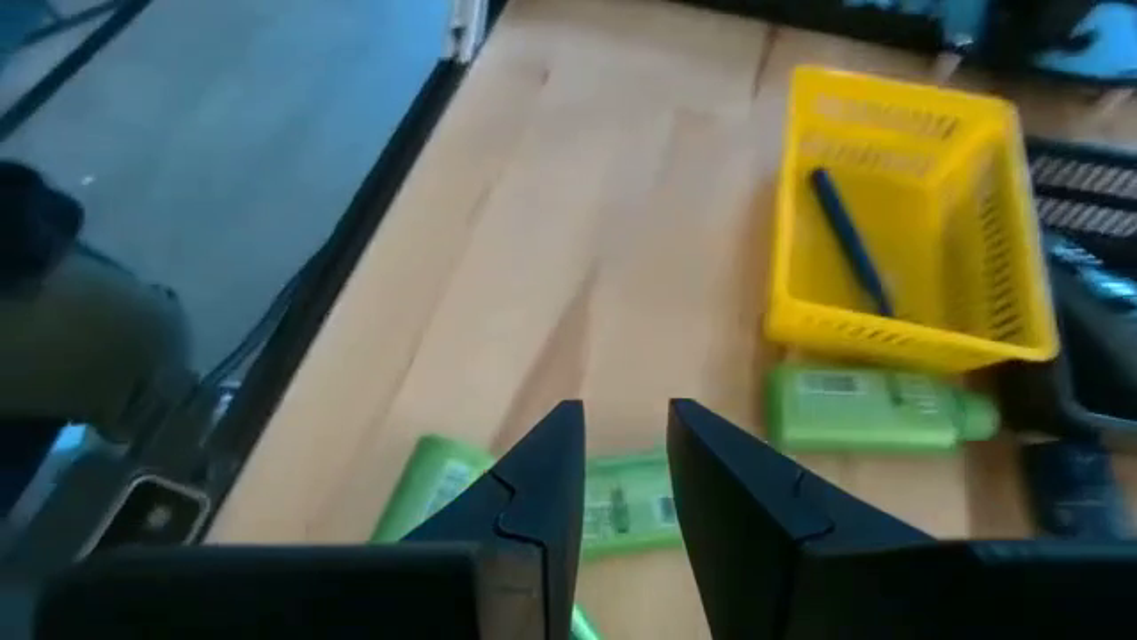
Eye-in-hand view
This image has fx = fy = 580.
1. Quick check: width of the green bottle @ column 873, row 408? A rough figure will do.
4cm
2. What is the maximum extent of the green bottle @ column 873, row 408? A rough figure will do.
10cm
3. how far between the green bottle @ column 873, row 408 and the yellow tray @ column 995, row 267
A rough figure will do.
9cm
